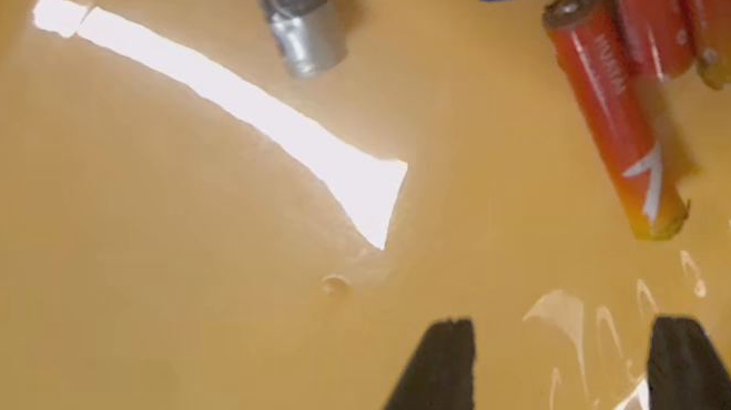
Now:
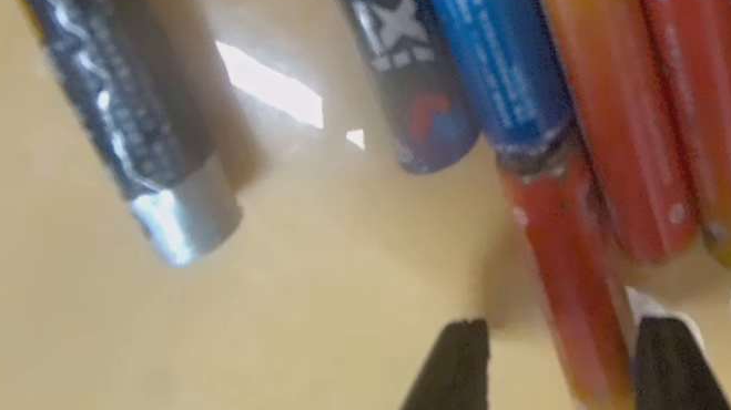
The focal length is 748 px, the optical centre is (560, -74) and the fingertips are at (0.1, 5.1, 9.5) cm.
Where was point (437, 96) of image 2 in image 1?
out of view
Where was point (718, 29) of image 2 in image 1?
out of view
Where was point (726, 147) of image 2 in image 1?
out of view
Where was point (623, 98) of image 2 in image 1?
out of view
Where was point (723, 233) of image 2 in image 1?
[712, 57]
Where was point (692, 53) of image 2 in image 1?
out of view
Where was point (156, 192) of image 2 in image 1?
[291, 19]
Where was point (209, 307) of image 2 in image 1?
[318, 119]
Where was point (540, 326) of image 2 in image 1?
[578, 125]
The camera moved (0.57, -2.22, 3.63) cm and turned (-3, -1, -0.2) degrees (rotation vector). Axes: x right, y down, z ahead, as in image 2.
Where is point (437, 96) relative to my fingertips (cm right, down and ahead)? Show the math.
Match in image 1: out of view, so can't triangulate
Depth ≈ 8.2 cm
Right of the camera ≈ -1.3 cm
Down from the camera ≈ 1.7 cm
From the fingertips = (right, down, depth) − fingertips = (-1.3, 1.7, 8.2) − (0.1, 5.1, 9.5) = (-1.4, -3.4, -1.3) cm
Is that point where the fingertips would close? no
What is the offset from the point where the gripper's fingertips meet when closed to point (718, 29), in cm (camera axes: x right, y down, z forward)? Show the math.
Match in image 1: out of view, so can't triangulate
Depth ≈ 8.0 cm
Right of the camera = (x − centre x) × depth ÷ focal length = (718 − 560) × 8.0 ÷ 748 = 1.7 cm
Down from the camera = (y − centre y) × depth ÷ focal length = (29 − (-74)) × 8.0 ÷ 748 = 1.1 cm
From the fingertips = (right, down, depth) − fingertips = (1.7, 1.1, 8.0) − (0.1, 5.1, 9.5) = (1.6, -4.0, -1.5) cm
Is that point where the fingertips would close? no
